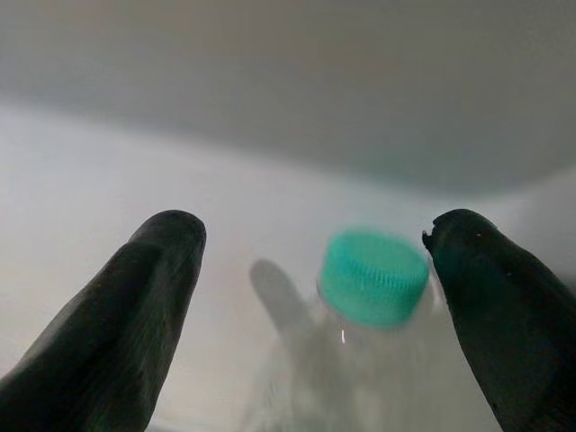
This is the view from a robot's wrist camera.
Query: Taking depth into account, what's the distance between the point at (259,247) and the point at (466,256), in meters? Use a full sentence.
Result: Going straight from the point at (259,247) to the point at (466,256) covers 0.107m.
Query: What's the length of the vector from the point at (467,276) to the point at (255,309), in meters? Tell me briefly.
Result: Straight-line distance, the point at (467,276) to the point at (255,309): 0.135m.
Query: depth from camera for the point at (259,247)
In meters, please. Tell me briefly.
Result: The camera depth at the point at (259,247) is 0.174m.
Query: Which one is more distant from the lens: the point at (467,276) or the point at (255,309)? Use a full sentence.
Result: When the point at (467,276) and the point at (255,309) are compared by camera distance, the farther is the point at (255,309).
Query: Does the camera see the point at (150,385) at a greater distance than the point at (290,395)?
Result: No.
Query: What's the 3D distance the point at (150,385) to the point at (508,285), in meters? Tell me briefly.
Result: Straight-line distance, the point at (150,385) to the point at (508,285): 0.071m.
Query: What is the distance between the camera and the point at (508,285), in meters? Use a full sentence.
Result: The photo places the point at (508,285) at a depth of 0.069m.
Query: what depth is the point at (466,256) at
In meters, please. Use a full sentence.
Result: From where the picture was taken, the point at (466,256) is about 0.082m away.
